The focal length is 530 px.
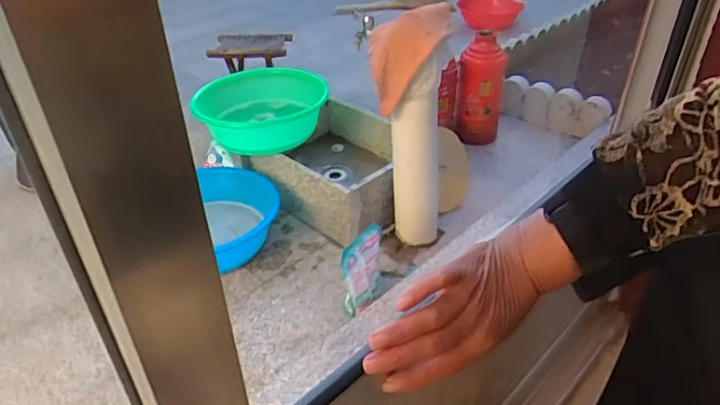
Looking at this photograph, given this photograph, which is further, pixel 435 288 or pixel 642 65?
pixel 642 65

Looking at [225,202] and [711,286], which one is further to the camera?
[225,202]

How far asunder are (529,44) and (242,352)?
1729mm

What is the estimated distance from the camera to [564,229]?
436 mm

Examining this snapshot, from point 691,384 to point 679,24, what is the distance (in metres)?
0.418

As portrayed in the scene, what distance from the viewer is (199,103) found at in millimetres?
1585

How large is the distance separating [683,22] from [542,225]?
0.402 meters

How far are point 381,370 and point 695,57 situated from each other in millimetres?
602

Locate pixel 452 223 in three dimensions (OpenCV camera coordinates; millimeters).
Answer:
(251, 57, 1464)

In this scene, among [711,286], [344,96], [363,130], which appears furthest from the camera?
[344,96]

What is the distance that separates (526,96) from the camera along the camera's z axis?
1883mm

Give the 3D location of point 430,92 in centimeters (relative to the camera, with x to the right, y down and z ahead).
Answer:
(15.0, -23.6, 115.1)

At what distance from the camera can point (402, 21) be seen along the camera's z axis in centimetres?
109.5

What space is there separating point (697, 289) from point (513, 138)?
1386 millimetres

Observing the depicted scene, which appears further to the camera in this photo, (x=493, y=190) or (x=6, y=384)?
(x=493, y=190)

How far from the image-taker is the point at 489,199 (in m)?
1.551

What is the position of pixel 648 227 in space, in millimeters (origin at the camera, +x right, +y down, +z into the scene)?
(212, 18, 403)

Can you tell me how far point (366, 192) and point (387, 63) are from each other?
1.168ft

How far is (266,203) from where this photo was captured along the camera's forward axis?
1526mm

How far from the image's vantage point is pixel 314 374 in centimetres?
98.2

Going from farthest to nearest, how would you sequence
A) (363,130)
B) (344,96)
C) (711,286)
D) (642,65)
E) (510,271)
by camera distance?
(344,96), (363,130), (642,65), (711,286), (510,271)

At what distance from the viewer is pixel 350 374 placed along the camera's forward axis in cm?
38.7

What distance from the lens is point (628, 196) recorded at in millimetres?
407
